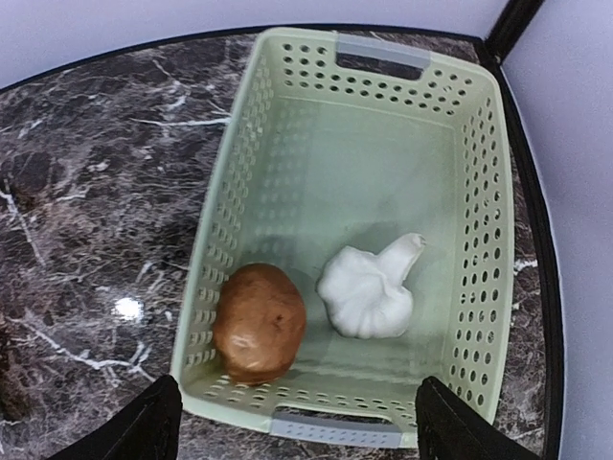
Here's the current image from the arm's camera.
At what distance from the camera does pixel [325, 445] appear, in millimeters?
Approx. 235 millimeters
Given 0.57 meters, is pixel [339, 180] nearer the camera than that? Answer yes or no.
Yes
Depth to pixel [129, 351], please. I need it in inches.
Approx. 10.1 inches
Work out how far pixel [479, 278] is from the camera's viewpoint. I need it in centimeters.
Approx. 22.4 centimeters
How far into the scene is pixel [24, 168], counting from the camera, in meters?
Approx. 0.308 meters
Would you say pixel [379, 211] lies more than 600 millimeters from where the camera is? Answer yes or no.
No
